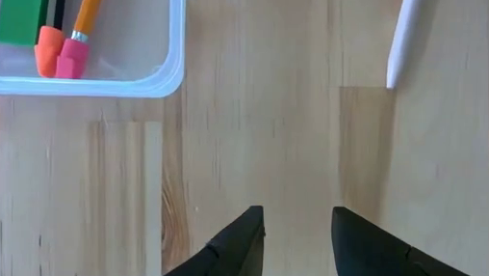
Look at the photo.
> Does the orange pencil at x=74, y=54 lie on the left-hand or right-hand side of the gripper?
Left.
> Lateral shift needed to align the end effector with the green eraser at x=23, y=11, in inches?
Left 5.4 in.
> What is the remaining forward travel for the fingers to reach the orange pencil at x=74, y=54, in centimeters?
6.9 cm.
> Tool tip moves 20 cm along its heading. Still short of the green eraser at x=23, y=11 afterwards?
No.
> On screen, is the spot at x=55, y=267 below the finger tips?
Yes.
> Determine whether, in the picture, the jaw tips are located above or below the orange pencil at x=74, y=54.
Below.
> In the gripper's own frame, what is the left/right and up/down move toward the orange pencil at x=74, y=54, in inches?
Left 4.4 in / up 2.2 in.
